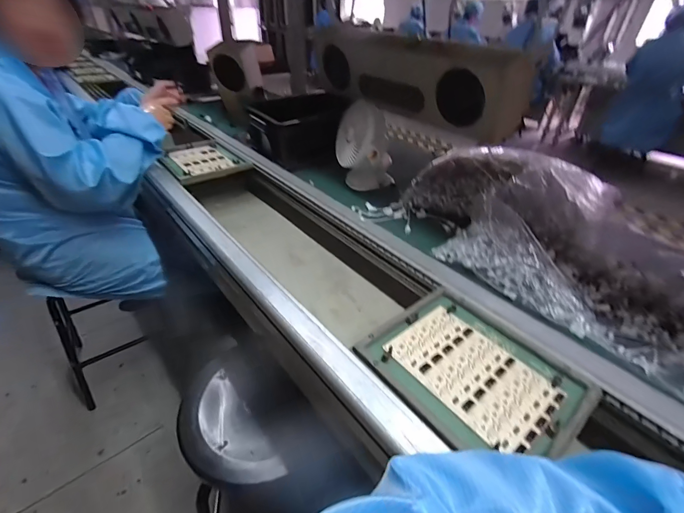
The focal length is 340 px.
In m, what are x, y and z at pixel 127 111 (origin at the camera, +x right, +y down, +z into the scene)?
(-0.526, -0.356, 0.831)

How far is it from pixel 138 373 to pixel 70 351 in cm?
27.5

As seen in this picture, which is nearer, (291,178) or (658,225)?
(291,178)

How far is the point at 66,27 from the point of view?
77.1cm

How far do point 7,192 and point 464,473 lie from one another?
1040 millimetres

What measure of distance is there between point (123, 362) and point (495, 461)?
144.6 cm

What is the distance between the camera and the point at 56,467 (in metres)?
1.02

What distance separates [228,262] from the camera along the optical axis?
1.943 ft

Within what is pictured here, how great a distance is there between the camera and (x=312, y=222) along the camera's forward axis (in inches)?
32.41

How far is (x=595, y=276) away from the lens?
556mm

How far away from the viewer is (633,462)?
275mm

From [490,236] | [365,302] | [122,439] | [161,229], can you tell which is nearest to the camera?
[490,236]

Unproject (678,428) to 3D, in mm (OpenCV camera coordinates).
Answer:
(378, 193, 381)

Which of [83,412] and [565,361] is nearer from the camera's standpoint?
[565,361]

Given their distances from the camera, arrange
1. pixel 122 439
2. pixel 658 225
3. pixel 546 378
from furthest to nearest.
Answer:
1. pixel 658 225
2. pixel 122 439
3. pixel 546 378

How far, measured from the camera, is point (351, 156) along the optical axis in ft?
2.56

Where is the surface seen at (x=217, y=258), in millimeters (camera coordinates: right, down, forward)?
(-227, 3, 621)

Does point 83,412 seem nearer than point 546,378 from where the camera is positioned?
No

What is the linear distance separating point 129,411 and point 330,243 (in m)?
0.97

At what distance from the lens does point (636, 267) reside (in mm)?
552

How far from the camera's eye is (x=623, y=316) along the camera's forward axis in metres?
0.50

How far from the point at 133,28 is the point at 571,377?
249.8 centimetres

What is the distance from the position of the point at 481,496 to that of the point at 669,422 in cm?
28.1
